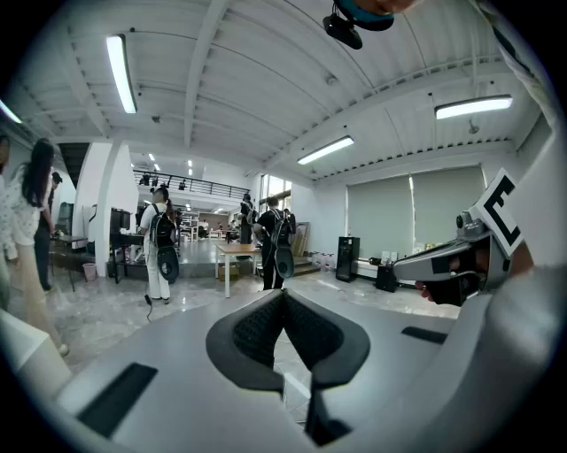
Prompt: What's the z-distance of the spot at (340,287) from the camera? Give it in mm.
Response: Around 2661mm.

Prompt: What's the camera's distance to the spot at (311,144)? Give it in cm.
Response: Looks like 259.9cm.

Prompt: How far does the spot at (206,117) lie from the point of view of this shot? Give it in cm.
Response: Roughly 172.1cm.

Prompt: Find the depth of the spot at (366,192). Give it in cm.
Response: I'd estimate 334.2cm.

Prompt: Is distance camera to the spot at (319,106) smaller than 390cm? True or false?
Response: True.

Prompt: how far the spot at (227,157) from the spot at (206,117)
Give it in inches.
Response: The distance is about 45.9in.

